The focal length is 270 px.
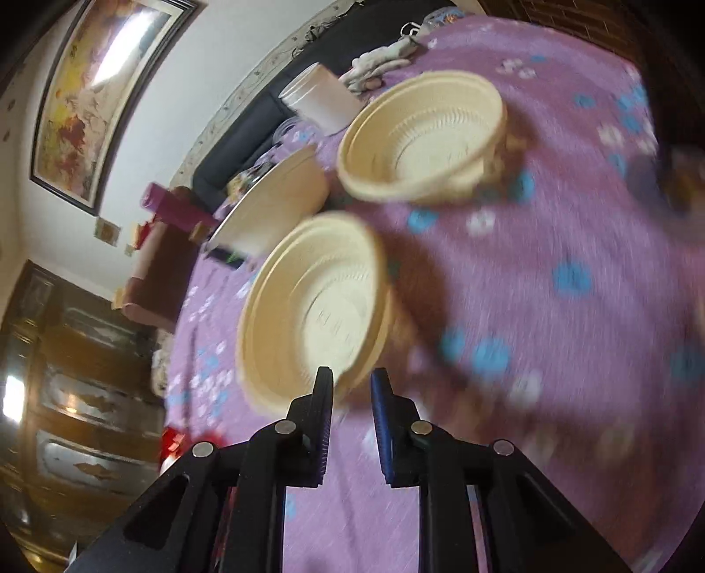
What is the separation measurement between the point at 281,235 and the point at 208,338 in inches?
10.14

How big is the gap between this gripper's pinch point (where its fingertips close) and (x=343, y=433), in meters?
0.07

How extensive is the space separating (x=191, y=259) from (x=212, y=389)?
1.43 metres

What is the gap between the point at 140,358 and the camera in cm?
255.2

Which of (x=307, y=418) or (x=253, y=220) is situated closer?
(x=307, y=418)

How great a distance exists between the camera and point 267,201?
207mm

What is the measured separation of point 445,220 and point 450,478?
6.70 inches

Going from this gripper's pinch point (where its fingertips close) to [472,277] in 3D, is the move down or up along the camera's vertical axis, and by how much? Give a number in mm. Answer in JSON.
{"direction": "up", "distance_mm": 53}

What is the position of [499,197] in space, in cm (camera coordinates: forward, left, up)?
(15.6, -10.5, 7.4)

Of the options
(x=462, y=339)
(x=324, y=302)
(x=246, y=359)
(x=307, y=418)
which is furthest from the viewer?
(x=324, y=302)

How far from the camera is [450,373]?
5.64 inches

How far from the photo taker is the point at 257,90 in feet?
3.76

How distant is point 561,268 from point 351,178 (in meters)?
0.16

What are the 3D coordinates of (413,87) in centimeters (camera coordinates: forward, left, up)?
(18.4, -6.1, 20.0)

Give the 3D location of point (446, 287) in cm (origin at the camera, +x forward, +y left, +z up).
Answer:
(16.4, -6.3, 1.1)

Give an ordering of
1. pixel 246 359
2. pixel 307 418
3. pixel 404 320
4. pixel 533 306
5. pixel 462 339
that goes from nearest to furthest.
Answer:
1. pixel 307 418
2. pixel 533 306
3. pixel 462 339
4. pixel 404 320
5. pixel 246 359

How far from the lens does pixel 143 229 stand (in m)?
1.27

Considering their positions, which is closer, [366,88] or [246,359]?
[246,359]

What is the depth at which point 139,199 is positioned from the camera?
1.56 m

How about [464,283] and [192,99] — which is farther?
[192,99]

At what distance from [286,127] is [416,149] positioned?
261 millimetres

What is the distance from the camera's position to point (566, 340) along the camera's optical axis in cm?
10.4

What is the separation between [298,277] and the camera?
0.770 feet

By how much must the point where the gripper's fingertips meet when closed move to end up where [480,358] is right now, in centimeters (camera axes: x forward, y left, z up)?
(0.6, -7.2, 0.7)

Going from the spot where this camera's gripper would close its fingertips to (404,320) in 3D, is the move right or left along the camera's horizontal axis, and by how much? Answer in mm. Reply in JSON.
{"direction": "right", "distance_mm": 36}

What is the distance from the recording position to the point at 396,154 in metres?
0.23

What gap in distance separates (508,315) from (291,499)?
0.698 feet
